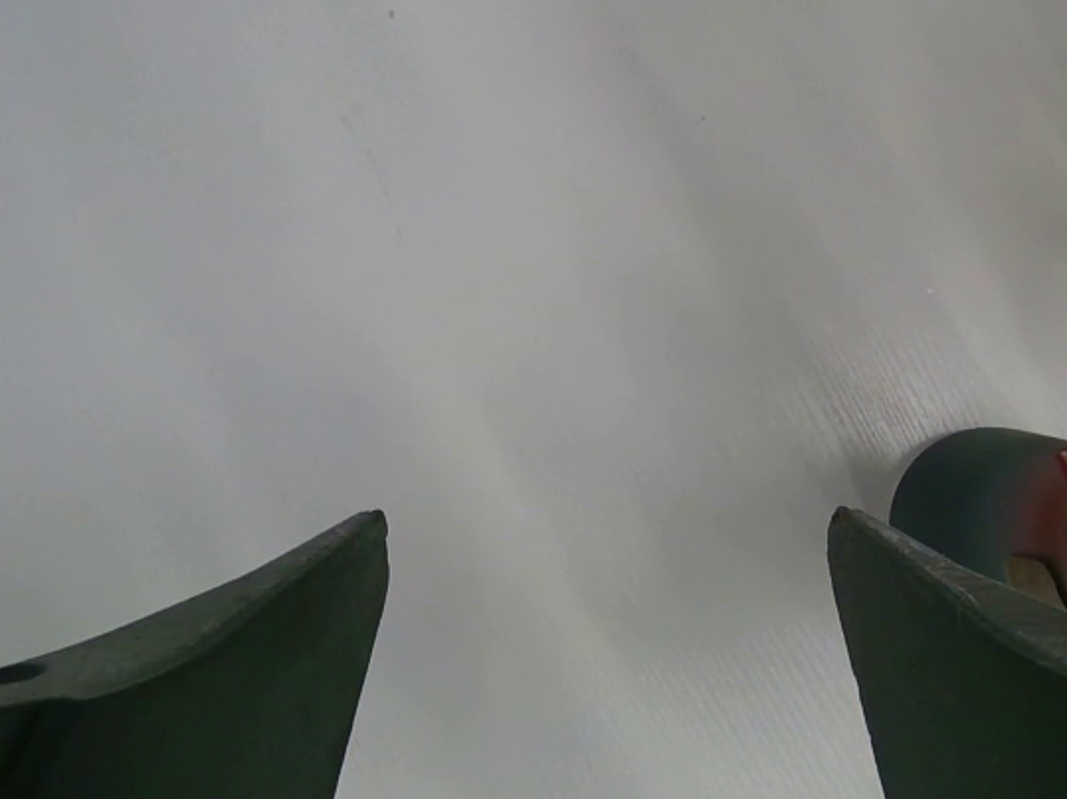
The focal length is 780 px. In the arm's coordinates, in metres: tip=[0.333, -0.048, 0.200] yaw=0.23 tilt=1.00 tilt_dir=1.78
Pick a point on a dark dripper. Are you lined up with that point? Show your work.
Dark dripper: at (965, 485)
Going straight down, the gripper lands at: (600, 526)
Offset right in the picture: about 0.142 m
Offset up in the picture: about 0.015 m
Picture right, in the arm's axes = (cos(yaw), sin(yaw)) = (cos(0.23), sin(0.23)) = (0.974, 0.228)
Picture up, in the arm's axes = (-sin(yaw), cos(yaw)) = (-0.228, 0.974)
Move = offset right * picture right + offset up * picture up = 0.142 * (0.974, 0.228) + 0.015 * (-0.228, 0.974) = (0.135, 0.047) m
Target = tip + move = (0.333, -0.048) + (0.135, 0.047) = (0.468, -0.001) m
Length of the move = sqrt(0.135^2 + 0.047^2) = 0.143 m
Lined up (within 0.02 m)? 0.143 >= 0.02, so no
